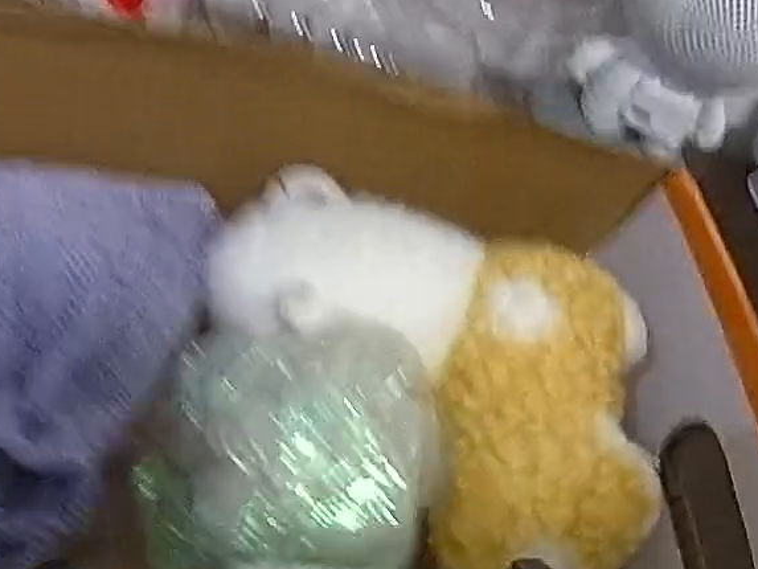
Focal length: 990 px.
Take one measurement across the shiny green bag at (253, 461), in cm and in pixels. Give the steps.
True size ~ 6.8 cm
Opposite edges: (135, 485), (436, 426)
Size in the image = sqrt((436 - 135)**2 + (485 - 426)**2) = 307 px
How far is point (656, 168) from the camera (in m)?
0.29
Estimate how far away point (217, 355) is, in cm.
21.7
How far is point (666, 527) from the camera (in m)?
0.26
